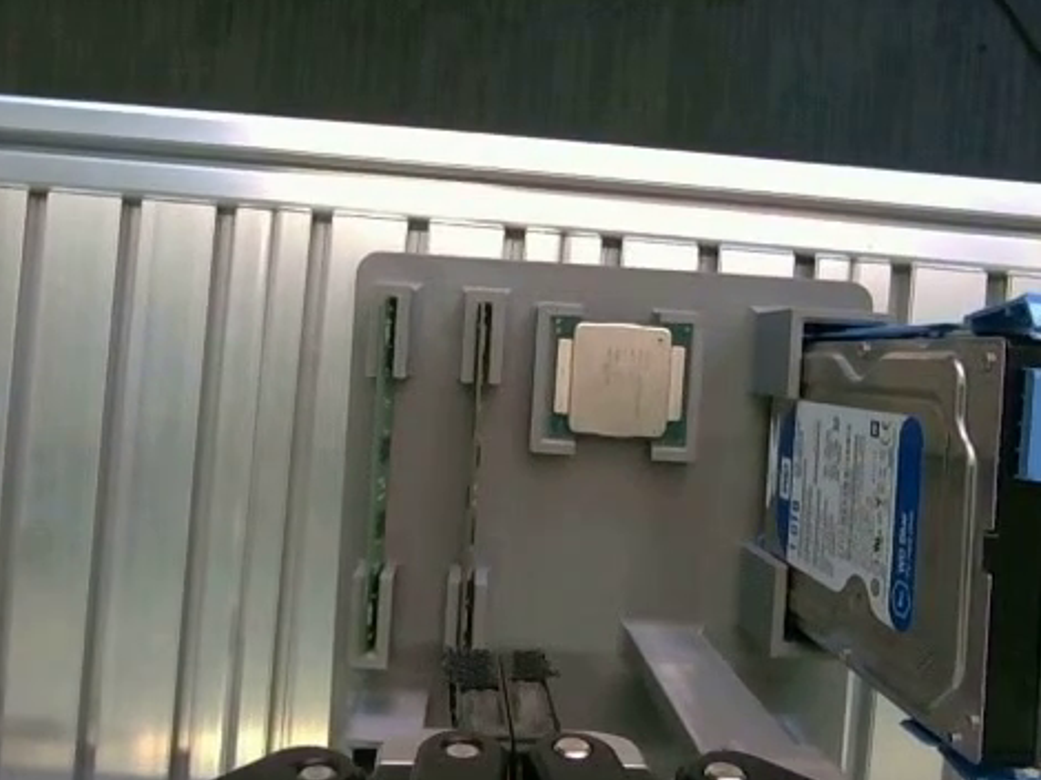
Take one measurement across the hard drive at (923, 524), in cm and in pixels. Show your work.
Actual span ≈ 10.1 cm
Endpoints: (913, 719), (934, 338)
Apparent span = √((934 − 913)² + (719 − 338)²) = 382 px
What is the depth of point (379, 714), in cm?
33.2
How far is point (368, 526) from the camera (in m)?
0.331
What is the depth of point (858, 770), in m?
0.357
